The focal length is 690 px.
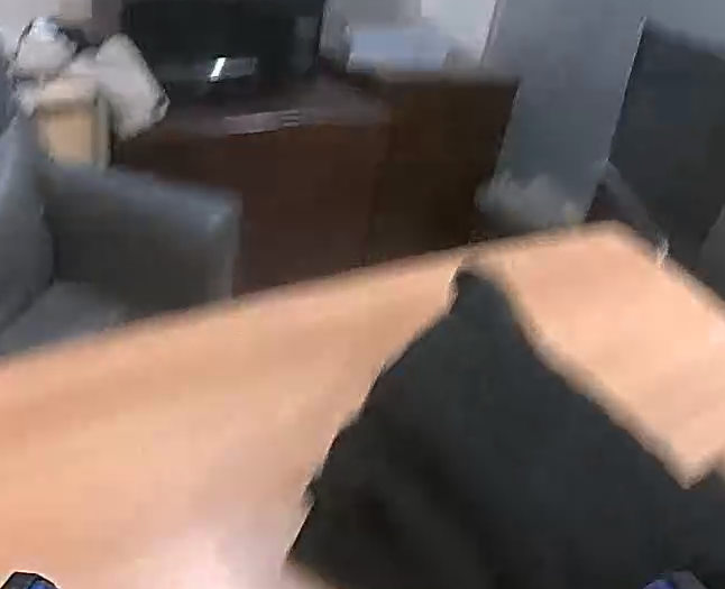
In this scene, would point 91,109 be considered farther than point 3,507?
Yes

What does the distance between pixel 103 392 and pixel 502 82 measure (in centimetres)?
157.5

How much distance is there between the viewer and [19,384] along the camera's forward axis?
544mm

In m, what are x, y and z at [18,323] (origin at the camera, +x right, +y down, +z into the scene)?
(-0.580, 0.036, 1.052)

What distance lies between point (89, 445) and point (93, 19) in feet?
3.91

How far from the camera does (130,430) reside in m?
0.53

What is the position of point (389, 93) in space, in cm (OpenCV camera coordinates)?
(6.9, -50.8, 167.5)

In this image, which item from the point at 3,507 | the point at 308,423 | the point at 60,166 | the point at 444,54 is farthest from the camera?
the point at 444,54

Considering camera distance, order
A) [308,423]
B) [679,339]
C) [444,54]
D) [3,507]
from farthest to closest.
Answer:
[444,54], [679,339], [308,423], [3,507]

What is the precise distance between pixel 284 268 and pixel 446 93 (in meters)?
0.63

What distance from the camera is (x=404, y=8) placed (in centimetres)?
192.6

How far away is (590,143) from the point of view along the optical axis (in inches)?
77.20

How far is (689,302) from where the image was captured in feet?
2.73

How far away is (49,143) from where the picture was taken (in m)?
1.26

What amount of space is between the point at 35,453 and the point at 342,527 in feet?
0.83

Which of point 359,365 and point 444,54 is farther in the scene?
point 444,54

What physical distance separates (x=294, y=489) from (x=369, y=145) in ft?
4.02

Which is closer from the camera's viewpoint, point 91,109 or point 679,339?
point 679,339

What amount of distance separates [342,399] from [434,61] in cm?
145.1

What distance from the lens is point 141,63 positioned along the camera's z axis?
1.33 metres

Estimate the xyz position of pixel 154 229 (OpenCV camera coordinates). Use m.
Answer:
(-0.313, -0.103, 1.001)

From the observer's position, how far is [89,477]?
1.583ft

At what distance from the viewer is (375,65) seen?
1705mm
